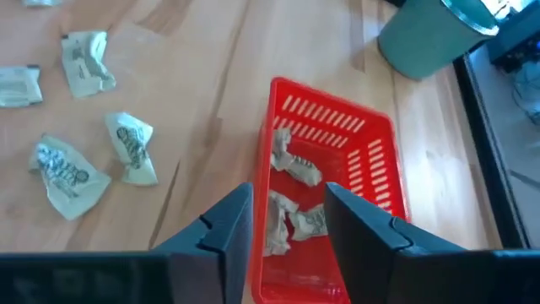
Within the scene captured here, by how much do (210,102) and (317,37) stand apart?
182mm

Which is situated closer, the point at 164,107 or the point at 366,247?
the point at 366,247

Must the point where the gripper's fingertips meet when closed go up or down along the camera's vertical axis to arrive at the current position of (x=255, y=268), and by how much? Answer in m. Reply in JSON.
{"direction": "down", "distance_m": 0.042}

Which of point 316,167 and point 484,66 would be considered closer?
point 316,167

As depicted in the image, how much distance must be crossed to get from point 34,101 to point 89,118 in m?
0.034

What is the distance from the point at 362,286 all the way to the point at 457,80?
1.591 ft

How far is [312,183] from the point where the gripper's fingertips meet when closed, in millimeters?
116

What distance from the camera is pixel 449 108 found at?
0.392m

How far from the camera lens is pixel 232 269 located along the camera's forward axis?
7.2 cm

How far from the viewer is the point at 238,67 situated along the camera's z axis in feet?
0.889

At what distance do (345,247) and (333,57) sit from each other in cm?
29.8

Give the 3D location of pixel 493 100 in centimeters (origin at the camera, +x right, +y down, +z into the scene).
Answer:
(203.0, -44.9, 246.2)

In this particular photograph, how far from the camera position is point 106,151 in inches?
7.47

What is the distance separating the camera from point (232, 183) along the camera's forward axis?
0.216 meters

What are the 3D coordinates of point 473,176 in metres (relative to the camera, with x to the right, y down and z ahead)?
(0.258, 0.032, 0.343)

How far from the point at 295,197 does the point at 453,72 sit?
1.292ft

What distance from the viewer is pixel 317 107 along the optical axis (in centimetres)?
22.5

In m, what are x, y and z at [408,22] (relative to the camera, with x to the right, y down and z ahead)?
(0.177, -0.162, 0.344)

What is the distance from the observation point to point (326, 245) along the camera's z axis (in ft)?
0.725

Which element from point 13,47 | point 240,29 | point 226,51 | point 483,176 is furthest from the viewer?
point 483,176

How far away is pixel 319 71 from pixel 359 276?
0.896 feet

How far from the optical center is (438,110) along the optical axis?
37.9 cm

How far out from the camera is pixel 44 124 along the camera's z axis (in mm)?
182

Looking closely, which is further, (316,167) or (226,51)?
(226,51)

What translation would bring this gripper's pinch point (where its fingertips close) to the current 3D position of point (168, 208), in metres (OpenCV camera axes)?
(-0.080, 0.021, 0.080)

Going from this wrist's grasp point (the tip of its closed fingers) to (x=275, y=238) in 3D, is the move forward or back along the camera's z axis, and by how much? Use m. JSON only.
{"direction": "forward", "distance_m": 0.082}

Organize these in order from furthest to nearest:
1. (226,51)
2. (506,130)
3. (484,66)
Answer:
1. (484,66)
2. (506,130)
3. (226,51)
